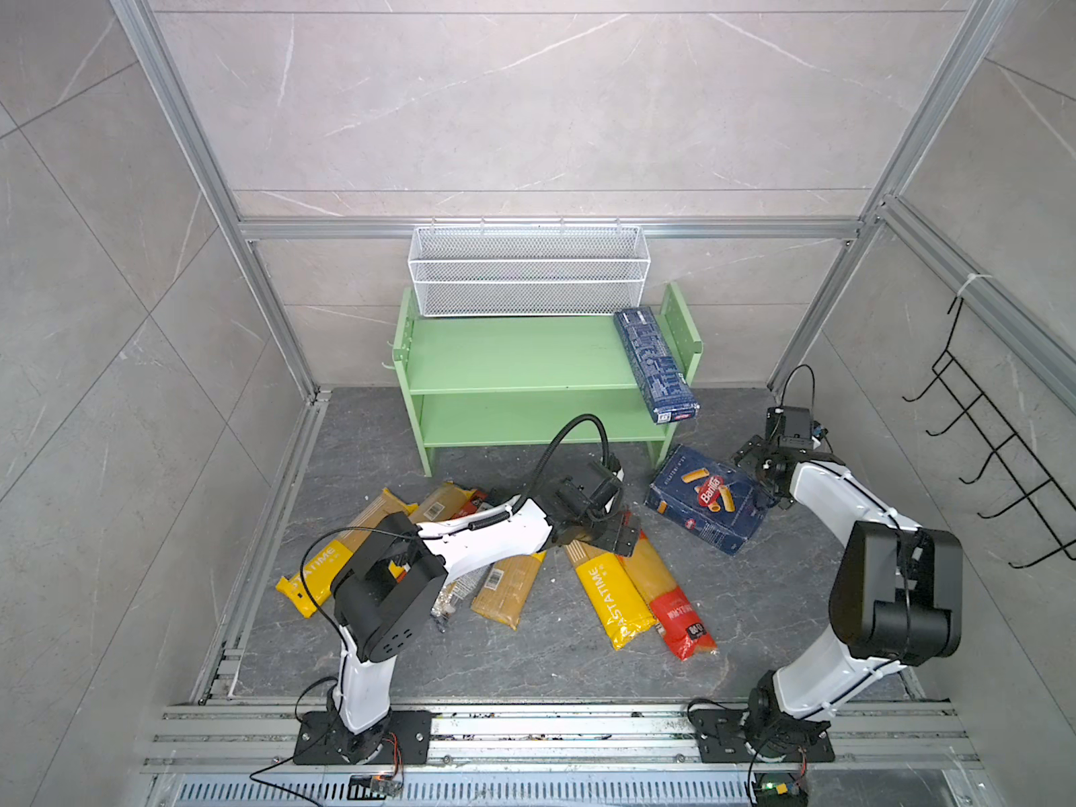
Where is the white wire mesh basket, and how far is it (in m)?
(447, 280), 1.019 m
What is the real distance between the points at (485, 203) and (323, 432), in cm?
63.2
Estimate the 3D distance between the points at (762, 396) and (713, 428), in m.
0.215
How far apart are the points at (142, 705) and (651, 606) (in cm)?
81.5
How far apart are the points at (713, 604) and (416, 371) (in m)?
0.680
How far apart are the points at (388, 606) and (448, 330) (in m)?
0.599
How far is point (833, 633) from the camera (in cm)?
51.9
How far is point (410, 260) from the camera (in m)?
0.862
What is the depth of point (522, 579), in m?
0.889
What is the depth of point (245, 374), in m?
1.006
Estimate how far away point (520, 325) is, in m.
0.952
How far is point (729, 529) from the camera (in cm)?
90.7
